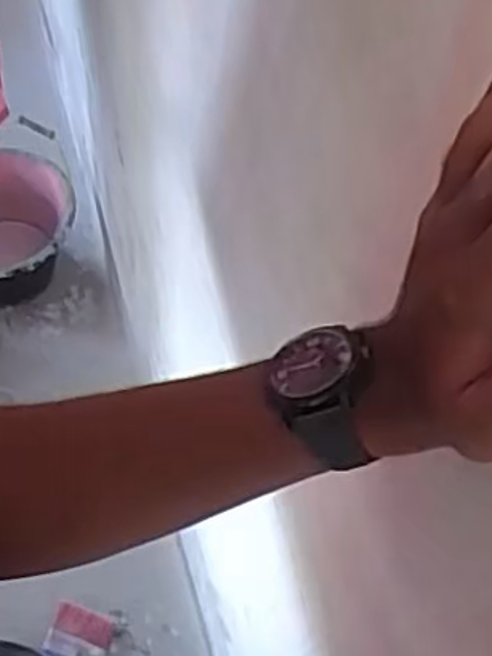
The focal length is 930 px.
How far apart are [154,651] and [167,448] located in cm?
117.8

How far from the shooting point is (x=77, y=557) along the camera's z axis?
44.9 centimetres

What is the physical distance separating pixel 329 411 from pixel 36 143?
140.3 centimetres

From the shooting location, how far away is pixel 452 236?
0.335 meters

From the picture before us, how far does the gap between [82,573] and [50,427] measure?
1171mm

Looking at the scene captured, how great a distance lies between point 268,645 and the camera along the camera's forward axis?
1010 millimetres

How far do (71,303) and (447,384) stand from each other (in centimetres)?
150.9

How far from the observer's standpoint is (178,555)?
1.511m

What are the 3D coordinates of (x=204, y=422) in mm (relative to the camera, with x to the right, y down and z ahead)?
(-20, 44, 428)

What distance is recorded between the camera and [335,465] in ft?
1.384

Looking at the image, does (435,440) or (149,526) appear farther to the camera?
(149,526)

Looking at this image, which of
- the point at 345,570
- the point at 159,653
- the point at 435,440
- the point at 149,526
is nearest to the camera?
the point at 435,440

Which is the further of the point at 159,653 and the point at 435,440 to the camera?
the point at 159,653

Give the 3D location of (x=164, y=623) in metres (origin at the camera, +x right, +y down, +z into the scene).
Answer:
(-0.136, 0.493, 1.523)

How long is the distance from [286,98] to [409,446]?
0.299m

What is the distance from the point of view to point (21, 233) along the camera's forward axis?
1838mm

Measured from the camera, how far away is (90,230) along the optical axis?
1889 mm

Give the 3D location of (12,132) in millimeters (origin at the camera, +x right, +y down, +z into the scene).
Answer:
(-425, -354, 1673)

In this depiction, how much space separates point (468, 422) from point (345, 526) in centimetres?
29.6

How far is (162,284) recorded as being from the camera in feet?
4.247

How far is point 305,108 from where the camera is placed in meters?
0.603

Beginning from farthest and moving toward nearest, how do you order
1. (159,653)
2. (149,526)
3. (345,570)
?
(159,653), (345,570), (149,526)

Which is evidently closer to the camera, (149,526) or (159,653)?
(149,526)
